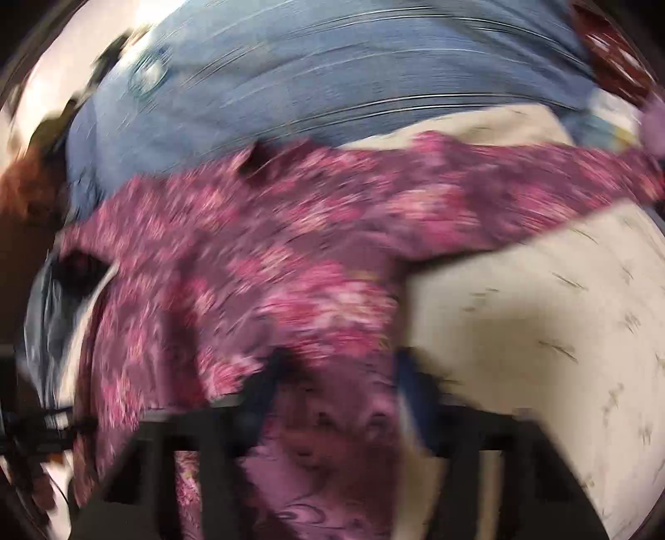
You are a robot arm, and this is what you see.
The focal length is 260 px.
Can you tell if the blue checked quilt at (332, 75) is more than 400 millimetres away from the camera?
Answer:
no
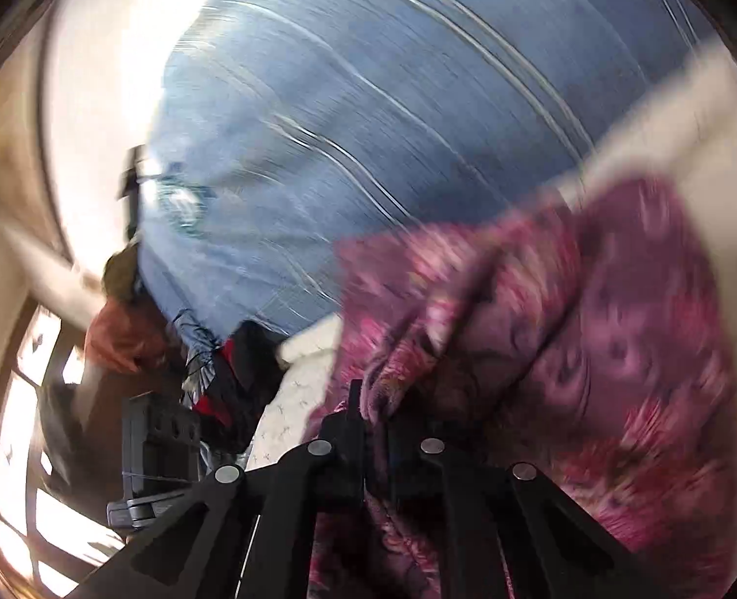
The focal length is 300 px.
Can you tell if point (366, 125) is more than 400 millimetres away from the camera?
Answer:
no
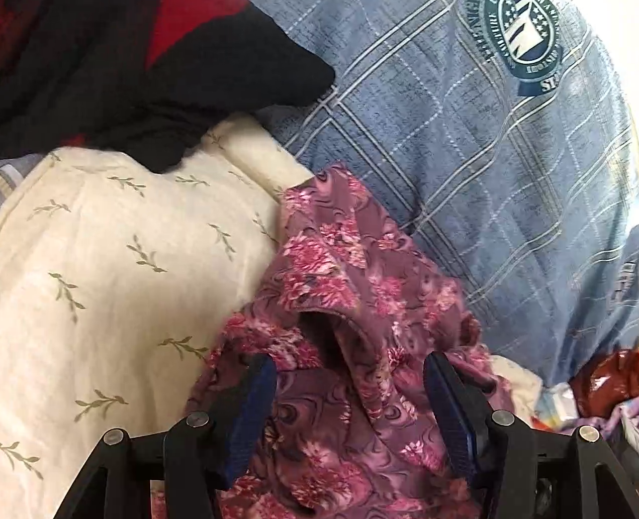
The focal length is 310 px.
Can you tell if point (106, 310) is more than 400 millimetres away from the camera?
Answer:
no
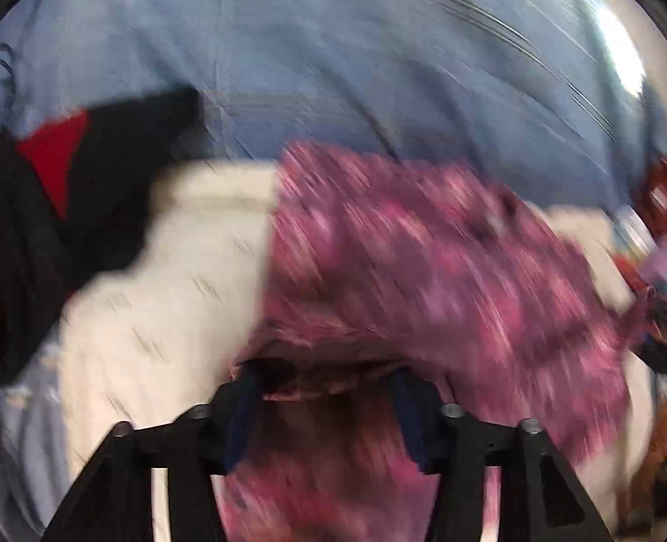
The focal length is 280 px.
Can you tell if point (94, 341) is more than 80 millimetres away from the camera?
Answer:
yes
